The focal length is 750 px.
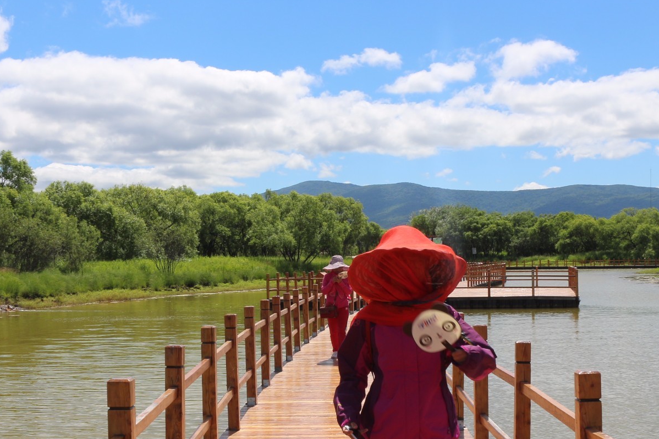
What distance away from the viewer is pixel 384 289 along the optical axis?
115 inches

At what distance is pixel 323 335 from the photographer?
52.0 feet

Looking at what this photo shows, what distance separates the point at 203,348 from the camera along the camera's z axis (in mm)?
5802

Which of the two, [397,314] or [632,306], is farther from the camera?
[632,306]

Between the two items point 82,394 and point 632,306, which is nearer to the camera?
point 82,394

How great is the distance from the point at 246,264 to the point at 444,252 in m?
55.5

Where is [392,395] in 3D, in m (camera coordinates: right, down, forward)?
(0.25, 0.69, 2.90)

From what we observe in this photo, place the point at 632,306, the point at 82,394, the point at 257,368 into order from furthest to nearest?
the point at 632,306 → the point at 82,394 → the point at 257,368

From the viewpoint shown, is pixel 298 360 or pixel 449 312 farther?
pixel 298 360

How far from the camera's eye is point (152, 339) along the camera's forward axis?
19.3 meters

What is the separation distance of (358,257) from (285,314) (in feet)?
31.3

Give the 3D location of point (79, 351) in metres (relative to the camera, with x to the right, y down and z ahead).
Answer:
(-5.72, 3.05, 17.37)

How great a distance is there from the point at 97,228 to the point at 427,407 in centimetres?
5929

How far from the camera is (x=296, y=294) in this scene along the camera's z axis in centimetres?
1380

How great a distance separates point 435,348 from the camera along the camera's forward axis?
2.76 metres

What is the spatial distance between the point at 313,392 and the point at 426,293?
667cm

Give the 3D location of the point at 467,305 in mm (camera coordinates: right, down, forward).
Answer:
(4999, 3140, 26934)

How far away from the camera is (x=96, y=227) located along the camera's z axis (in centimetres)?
6236

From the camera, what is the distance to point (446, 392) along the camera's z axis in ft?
9.72

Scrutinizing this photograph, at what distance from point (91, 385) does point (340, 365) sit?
10779mm

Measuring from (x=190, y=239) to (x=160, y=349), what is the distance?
43.2m

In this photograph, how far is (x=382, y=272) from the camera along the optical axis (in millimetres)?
2919

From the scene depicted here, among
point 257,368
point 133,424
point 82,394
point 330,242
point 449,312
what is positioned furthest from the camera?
point 330,242
